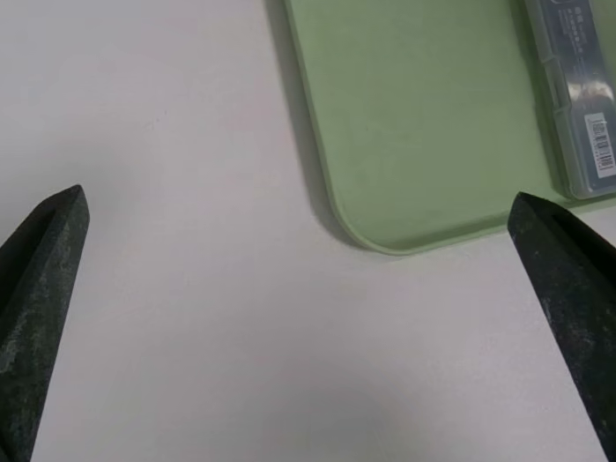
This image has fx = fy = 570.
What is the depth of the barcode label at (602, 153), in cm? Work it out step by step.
Actual size ≈ 3.4 cm
Opposite edges: (594, 114), (608, 176)
Size in the image = √((608 - 594)² + (176 - 114)²) = 64 px
Depth = focal length · actual size / size in the image = 570 · 3.4 / 64 = 30.3 cm
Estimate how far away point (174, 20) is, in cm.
26.9
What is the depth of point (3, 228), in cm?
24.5
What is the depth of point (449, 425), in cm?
28.6
